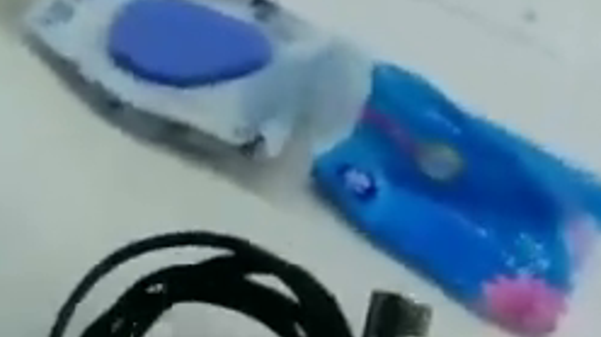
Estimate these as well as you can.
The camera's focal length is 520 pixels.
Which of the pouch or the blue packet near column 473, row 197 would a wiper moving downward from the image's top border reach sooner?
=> the pouch
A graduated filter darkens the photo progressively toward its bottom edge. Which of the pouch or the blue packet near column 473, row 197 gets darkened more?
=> the blue packet
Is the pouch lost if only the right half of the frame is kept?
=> yes
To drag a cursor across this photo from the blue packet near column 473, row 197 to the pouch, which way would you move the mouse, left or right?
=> left
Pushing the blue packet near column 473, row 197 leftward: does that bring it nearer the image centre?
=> yes
